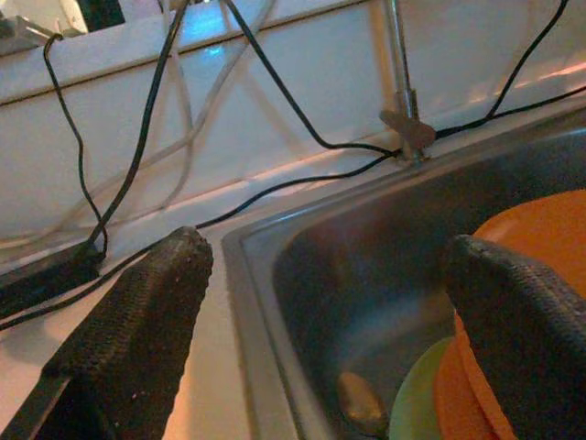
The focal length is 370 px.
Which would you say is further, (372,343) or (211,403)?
(372,343)

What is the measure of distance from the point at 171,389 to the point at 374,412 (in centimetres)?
32.7

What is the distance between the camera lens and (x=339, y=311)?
1.387ft

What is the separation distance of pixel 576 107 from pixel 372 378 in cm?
44.5

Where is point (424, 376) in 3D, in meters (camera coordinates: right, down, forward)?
(0.127, 0.151, 0.362)

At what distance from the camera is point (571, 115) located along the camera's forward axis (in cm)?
46.7

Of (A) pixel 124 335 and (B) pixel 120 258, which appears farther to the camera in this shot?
(B) pixel 120 258

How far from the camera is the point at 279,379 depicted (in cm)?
21.4

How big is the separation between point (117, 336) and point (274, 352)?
0.617ft

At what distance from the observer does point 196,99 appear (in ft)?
1.366

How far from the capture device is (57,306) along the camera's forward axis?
1.230ft

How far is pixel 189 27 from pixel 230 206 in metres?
0.206

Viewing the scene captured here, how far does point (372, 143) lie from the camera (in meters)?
0.484

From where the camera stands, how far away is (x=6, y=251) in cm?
41.9

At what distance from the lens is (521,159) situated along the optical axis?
0.442m

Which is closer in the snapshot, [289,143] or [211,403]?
[211,403]

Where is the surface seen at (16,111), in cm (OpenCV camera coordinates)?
(-28.6, -11.5, 37.5)

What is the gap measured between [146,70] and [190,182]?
134 mm

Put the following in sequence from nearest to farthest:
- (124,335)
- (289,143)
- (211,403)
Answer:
(124,335), (211,403), (289,143)

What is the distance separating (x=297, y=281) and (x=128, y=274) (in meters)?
0.301

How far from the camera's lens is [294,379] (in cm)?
21.2

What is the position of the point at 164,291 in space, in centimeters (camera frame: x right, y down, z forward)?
(-2.6, 1.4, 7.4)

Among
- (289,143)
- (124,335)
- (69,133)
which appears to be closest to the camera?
(124,335)
